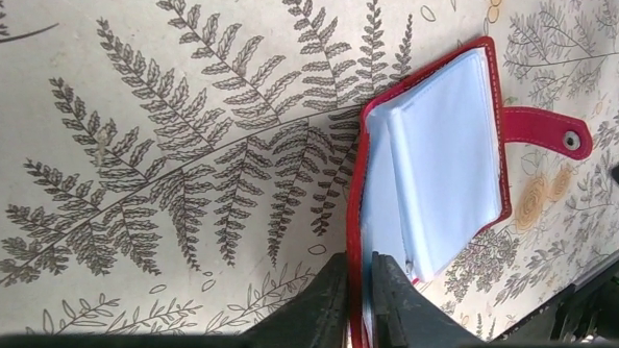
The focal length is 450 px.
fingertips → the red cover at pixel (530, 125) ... 13 cm.
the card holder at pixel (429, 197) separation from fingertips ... 6 cm.
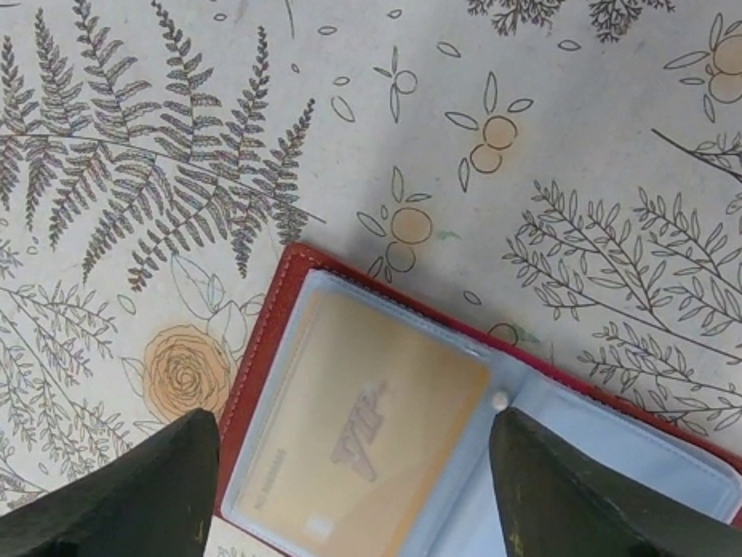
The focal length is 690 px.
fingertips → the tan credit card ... 6 cm.
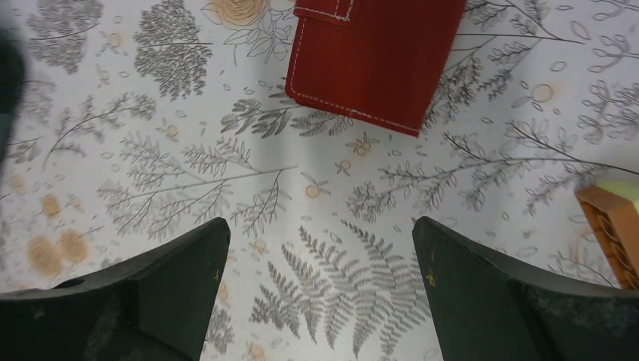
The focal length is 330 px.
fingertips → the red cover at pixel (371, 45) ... 9 cm.
